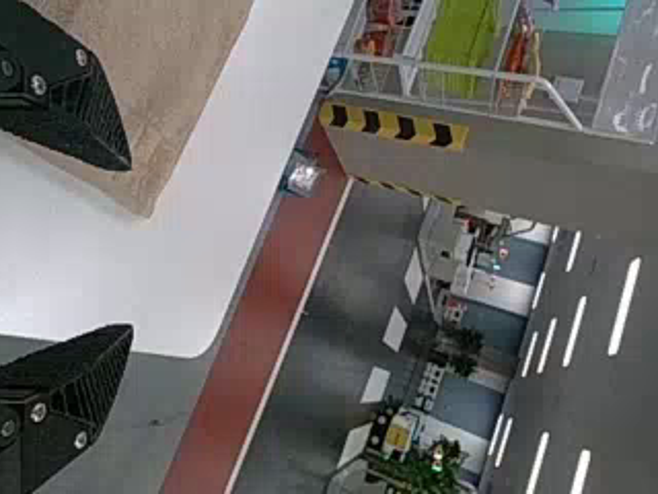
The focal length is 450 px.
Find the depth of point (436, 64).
1.55 metres
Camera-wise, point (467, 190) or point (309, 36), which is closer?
point (309, 36)
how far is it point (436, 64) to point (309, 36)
1.12 metres
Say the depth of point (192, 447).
2.26 metres
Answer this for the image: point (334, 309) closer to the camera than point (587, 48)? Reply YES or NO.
NO
